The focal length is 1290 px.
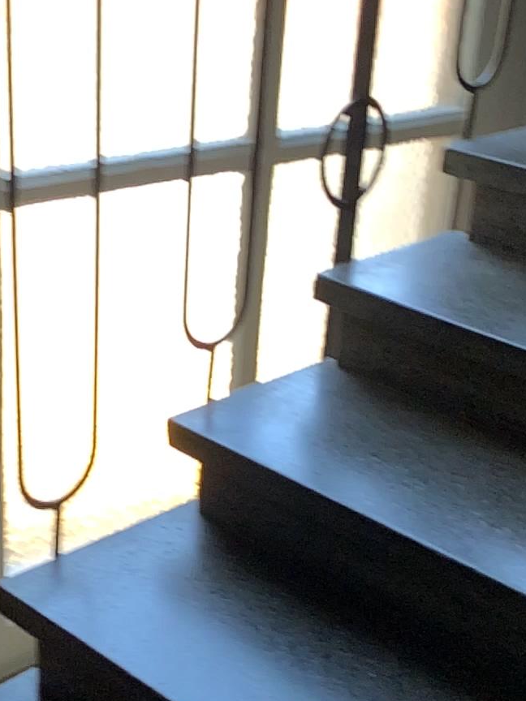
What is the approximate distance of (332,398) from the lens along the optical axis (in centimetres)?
196

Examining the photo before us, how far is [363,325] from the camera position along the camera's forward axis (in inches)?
78.3

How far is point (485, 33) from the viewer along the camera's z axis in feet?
8.83

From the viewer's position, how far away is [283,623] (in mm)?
1680

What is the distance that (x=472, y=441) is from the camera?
73.4 inches

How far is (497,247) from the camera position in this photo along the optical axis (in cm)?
216

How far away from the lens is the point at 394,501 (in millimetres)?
1675

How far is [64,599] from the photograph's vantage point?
1.71 meters

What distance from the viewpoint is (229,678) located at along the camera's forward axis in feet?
5.13
